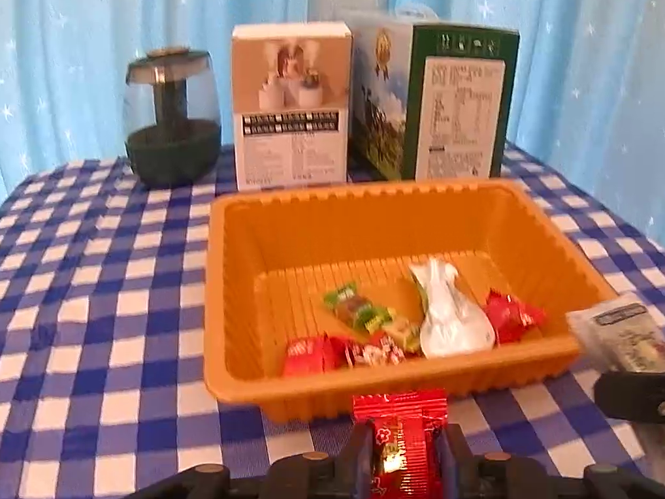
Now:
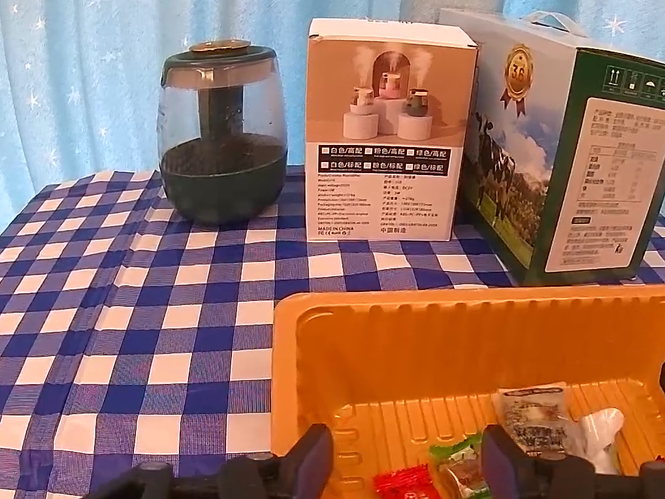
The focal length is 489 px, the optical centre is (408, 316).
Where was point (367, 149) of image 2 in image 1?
[277, 116]
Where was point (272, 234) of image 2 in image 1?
[212, 187]
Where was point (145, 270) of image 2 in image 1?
[118, 218]
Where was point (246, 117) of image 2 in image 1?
[190, 102]
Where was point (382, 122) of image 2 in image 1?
[287, 95]
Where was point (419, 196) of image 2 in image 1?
[318, 148]
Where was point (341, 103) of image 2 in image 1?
[256, 84]
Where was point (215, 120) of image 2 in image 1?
[166, 106]
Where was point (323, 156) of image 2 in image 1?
[245, 124]
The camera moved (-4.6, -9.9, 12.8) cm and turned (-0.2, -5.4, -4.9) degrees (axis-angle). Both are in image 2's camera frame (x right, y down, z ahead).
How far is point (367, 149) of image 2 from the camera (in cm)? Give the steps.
Match in image 1: (277, 116)
Lens distortion: too large to triangulate
Depth: about 38.6 cm
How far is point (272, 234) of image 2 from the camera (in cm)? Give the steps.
Match in image 1: (212, 187)
Lens distortion: too large to triangulate
Depth: about 43.1 cm
